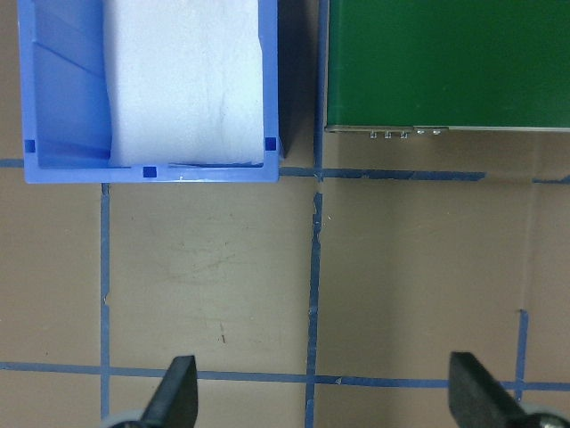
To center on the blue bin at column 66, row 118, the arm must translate left.
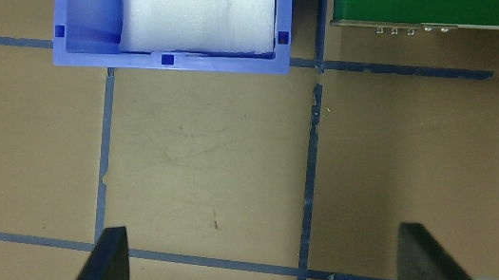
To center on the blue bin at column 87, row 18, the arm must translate left.
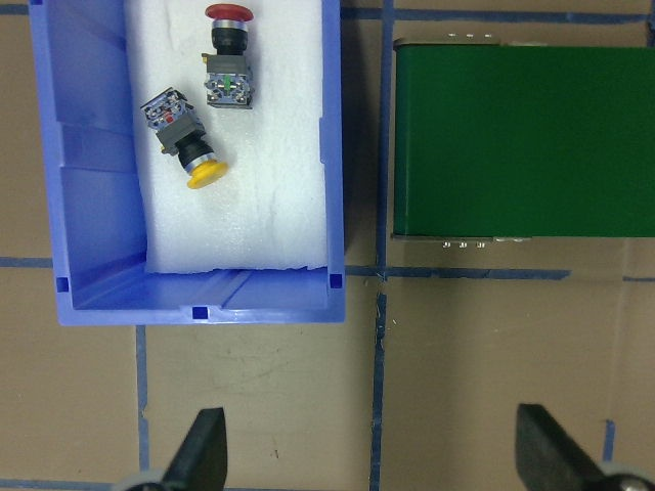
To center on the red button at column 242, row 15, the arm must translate left.
